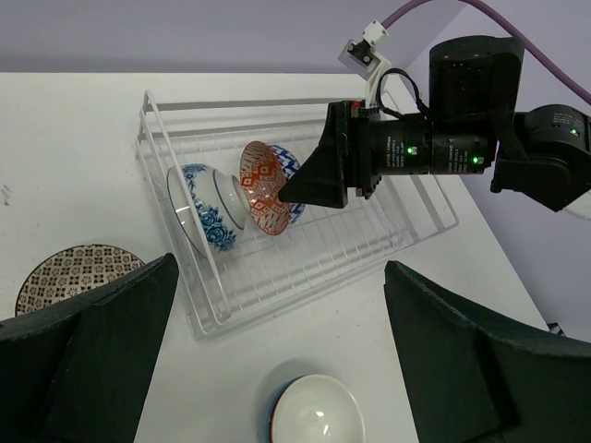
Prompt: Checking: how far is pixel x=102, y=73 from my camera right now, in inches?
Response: Roughly 21.2 in

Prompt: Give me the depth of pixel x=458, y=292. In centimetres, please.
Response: Roughly 69.2 cm

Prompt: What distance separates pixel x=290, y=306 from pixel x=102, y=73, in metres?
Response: Roughly 0.446 m

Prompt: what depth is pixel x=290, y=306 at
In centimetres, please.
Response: Roughly 51.2 cm

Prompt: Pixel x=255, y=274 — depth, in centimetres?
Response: Roughly 50.6 cm

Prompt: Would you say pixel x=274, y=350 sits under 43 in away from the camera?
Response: Yes

